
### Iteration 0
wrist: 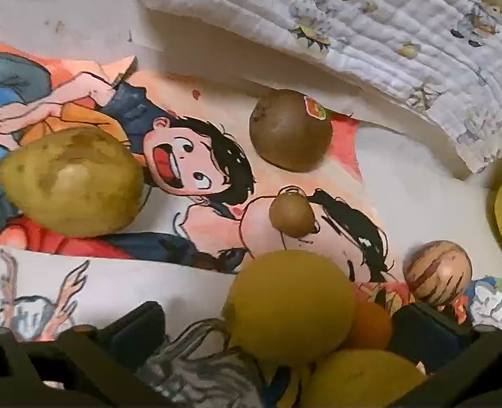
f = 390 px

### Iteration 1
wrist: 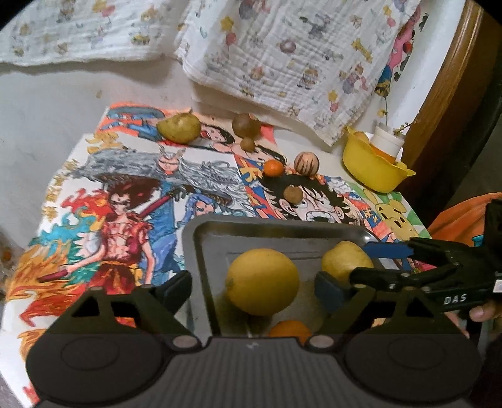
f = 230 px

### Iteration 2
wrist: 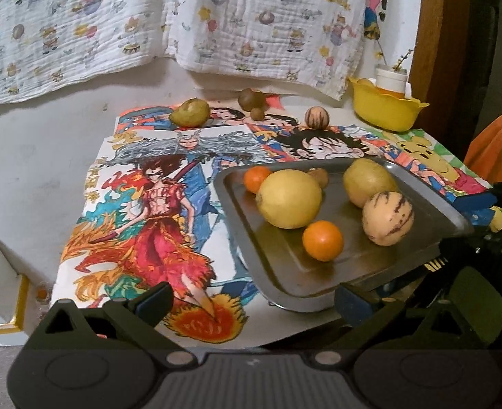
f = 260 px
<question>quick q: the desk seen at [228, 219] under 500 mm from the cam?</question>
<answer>Yes.</answer>
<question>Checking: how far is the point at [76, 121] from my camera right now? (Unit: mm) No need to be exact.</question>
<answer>461 mm.</answer>
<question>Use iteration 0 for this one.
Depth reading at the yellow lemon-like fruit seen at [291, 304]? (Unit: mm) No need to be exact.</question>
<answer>157 mm.</answer>
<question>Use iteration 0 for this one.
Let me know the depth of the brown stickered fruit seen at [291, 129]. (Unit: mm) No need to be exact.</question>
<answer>262 mm.</answer>
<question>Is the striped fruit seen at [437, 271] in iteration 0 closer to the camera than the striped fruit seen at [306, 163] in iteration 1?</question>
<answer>Yes.</answer>
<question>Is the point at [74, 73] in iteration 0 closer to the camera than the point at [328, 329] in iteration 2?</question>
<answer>No.</answer>
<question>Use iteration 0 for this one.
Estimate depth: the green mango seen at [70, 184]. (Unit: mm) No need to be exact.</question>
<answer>151 mm.</answer>
